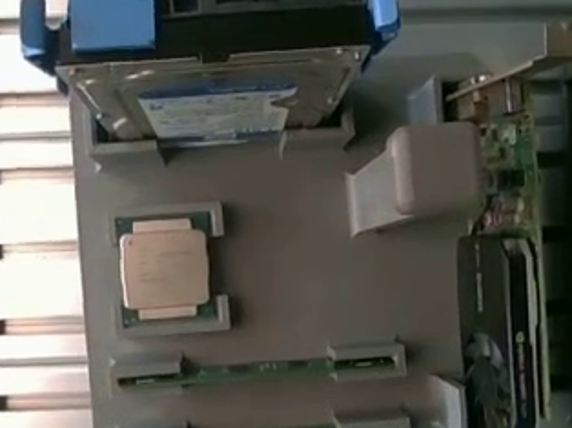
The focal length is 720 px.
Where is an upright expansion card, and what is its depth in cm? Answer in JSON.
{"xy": [503, 334], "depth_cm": 30.7}
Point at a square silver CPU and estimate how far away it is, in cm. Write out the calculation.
Location: (168, 263)
Edge pixels: (162, 222), (167, 316)
Size in pixels = √((167 - 162)² + (316 - 222)²) = 94 px
True size ≈ 4.8 cm
Depth = focal length · true size / size in pixels = 720 · 4.8 / 94 = 36.8 cm
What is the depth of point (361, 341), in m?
0.372
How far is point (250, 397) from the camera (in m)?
0.372
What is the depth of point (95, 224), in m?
0.374
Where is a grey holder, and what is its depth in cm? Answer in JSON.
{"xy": [296, 272], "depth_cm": 37.4}
